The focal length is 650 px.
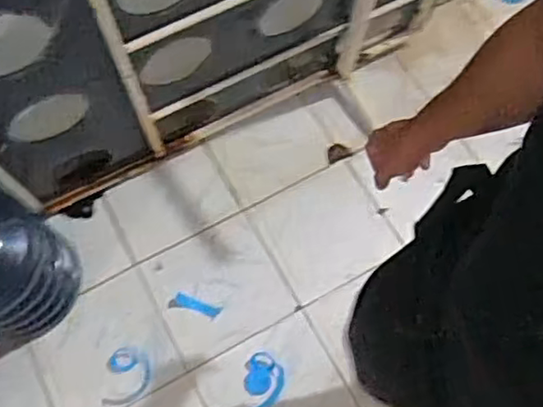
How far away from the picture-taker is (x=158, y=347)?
4.887 feet

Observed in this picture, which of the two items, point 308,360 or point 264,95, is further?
point 264,95

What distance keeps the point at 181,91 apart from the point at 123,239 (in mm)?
414

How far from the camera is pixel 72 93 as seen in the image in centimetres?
129.9

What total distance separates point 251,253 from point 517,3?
113.4cm

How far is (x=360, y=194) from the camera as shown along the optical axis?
5.447 ft

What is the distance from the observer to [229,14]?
1.260 meters

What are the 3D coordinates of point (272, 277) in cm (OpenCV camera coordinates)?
(0.2, 17.7, 155.9)

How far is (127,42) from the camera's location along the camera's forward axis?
1.158 meters

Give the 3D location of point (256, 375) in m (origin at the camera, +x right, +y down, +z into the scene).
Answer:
(-0.032, 0.381, 1.453)

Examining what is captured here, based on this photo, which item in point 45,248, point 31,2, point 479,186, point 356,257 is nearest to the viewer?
point 479,186

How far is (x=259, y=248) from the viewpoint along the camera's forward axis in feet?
5.222

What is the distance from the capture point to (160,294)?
1.546m

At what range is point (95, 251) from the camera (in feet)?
5.234

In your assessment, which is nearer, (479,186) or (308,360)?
(479,186)

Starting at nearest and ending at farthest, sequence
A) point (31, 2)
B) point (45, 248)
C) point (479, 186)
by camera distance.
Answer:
point (479, 186) → point (31, 2) → point (45, 248)

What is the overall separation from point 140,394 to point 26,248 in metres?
0.405

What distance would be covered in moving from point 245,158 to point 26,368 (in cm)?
70.8

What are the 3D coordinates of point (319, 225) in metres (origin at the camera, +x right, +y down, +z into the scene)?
(0.119, 0.054, 1.632)

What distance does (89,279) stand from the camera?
156.0 cm

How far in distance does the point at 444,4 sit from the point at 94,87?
1061 mm

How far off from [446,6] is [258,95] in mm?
631
